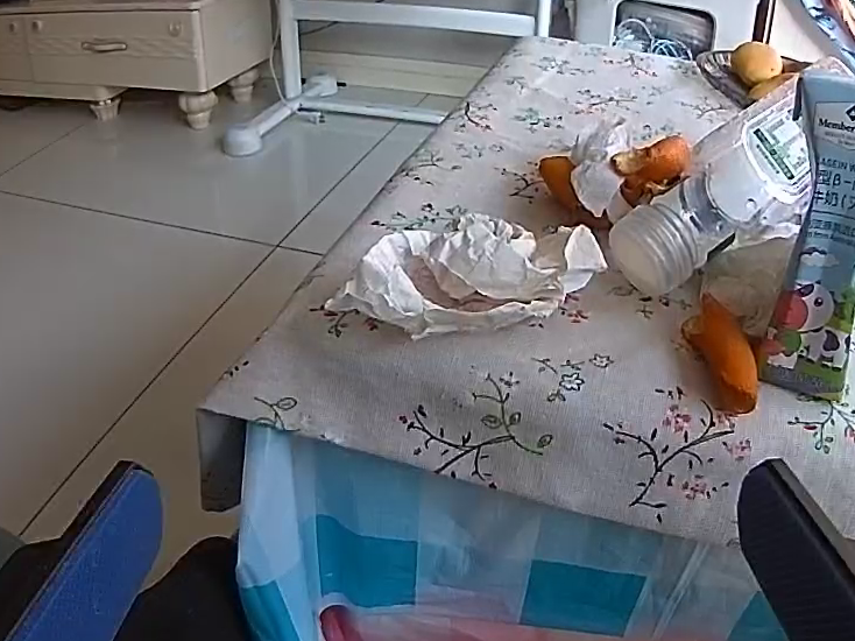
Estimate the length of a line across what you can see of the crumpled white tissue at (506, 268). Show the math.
Physical size ~ 10.5 cm
Edges: (340, 288), (603, 257)
Size in the image = sqrt((603 - 340)**2 + (288 - 257)**2) = 265 px
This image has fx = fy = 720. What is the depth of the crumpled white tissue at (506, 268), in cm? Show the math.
Distance from the camera = focal length * physical size / size in the image = 720 * 10.5 / 265 = 28.5 cm
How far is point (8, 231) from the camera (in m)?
1.194
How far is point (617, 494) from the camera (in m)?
0.259
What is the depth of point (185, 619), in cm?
26.9
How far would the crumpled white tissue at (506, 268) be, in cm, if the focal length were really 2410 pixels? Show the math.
Distance from the camera = focal length * physical size / size in the image = 2410 * 10.5 / 265 = 95.5 cm
